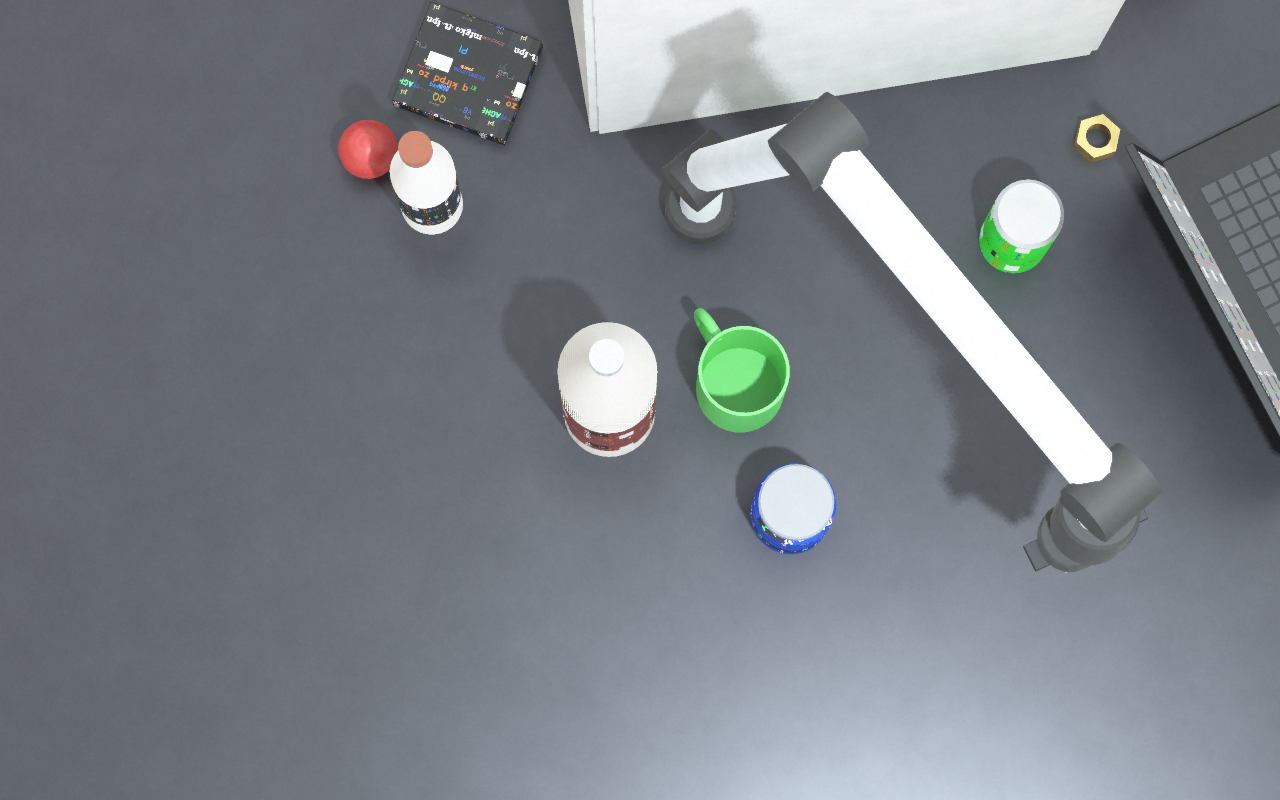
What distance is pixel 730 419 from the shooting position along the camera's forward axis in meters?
2.794

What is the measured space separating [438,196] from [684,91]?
253mm

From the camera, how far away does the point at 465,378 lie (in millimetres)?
2873

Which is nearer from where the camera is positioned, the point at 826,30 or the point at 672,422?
the point at 826,30

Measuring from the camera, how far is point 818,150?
88.03 inches

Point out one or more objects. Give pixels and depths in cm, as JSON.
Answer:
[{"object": "box", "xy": [467, 73], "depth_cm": 289.8}, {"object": "ball", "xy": [367, 149], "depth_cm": 285.0}]

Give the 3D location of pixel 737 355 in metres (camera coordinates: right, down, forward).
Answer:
(0.094, -0.043, 2.873)

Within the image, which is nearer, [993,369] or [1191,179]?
[993,369]

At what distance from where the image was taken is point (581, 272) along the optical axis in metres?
2.889

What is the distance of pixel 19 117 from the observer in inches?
114.64

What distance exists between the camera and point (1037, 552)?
245.4cm

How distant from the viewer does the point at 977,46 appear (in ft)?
9.255

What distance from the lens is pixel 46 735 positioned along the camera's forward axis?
2.819m

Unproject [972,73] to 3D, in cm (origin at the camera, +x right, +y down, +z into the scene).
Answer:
(32.4, -31.9, 292.0)

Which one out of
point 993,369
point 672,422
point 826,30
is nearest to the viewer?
point 993,369

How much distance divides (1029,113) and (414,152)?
0.633m

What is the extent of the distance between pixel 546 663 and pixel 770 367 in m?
0.355

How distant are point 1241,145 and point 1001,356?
0.742 metres
